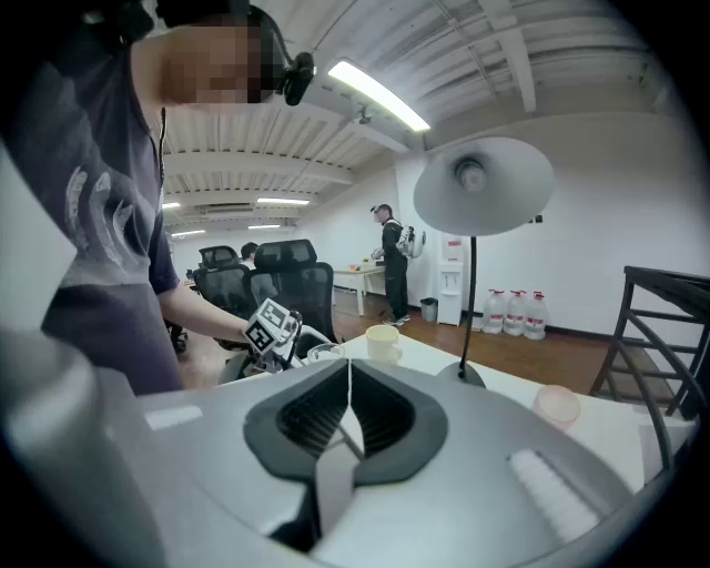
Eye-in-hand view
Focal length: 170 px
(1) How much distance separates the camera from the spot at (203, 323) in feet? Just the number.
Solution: 1.0
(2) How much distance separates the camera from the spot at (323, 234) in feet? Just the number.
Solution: 15.5
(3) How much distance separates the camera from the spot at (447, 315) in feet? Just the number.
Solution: 6.8
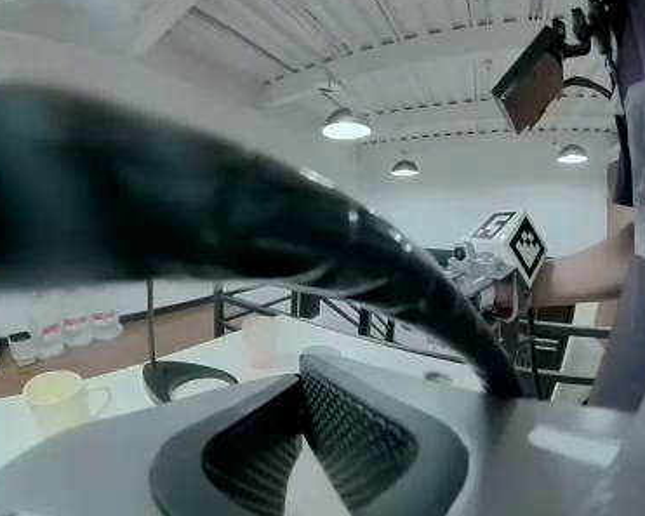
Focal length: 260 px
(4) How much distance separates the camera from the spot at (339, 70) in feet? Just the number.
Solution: 8.1
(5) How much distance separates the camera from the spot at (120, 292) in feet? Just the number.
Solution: 6.7
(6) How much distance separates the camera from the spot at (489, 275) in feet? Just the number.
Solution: 0.9
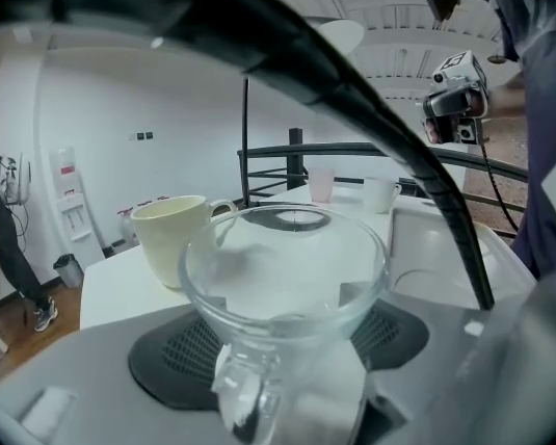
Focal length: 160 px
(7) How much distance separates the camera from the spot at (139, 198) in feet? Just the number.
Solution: 5.4
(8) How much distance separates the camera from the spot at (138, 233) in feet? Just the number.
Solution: 0.5
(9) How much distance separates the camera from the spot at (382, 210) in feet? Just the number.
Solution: 1.2
